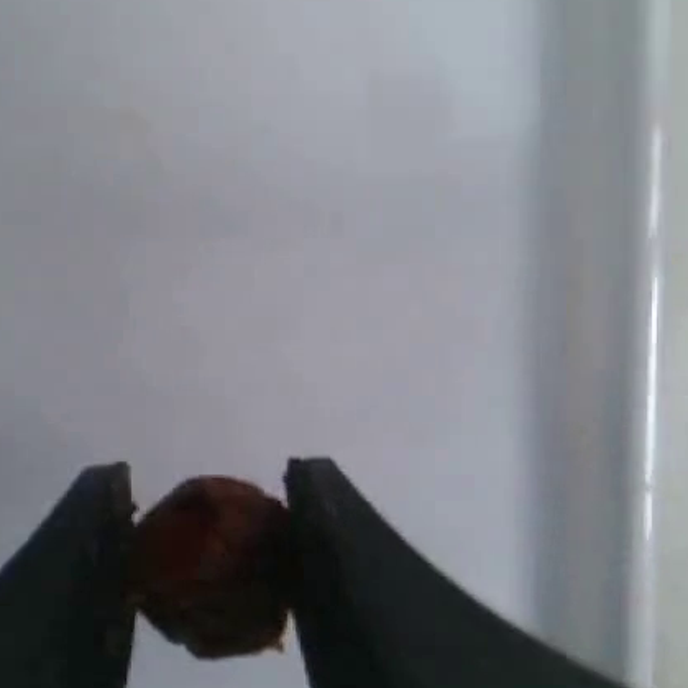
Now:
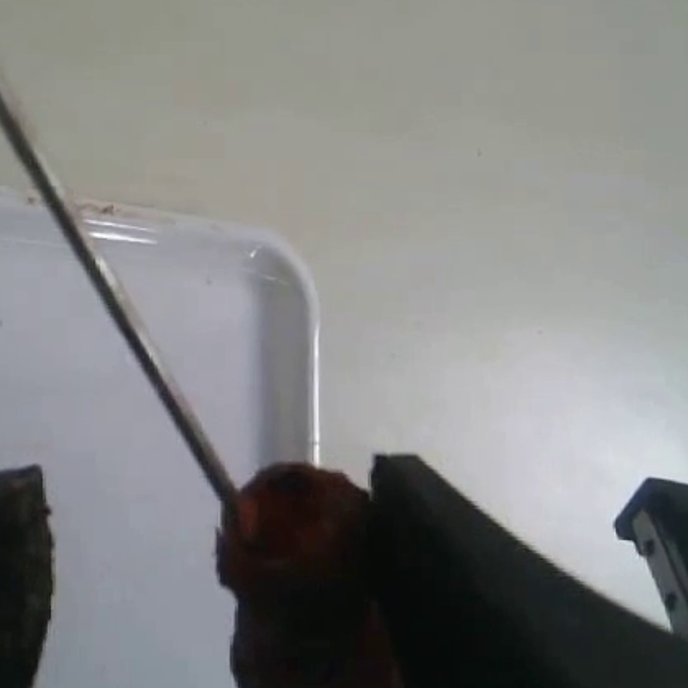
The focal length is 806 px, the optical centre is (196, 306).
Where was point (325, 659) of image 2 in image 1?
moved
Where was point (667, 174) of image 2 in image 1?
out of view
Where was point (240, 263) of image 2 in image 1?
out of view
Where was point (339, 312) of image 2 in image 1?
out of view
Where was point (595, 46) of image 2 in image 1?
out of view
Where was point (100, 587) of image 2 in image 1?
[250, 371]
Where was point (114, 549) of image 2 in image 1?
[271, 313]
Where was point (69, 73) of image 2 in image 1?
out of view
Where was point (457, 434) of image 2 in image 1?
out of view
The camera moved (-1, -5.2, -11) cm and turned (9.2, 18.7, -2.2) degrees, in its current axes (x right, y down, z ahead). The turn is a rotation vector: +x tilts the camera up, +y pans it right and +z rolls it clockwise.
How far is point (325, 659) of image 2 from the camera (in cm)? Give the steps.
Same point in image 1: it moved, so can't triangulate
Estimated depth: about 11.0 cm
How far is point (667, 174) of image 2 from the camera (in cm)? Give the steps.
Same point in image 1: out of view, so can't triangulate
Estimated depth: about 44.1 cm
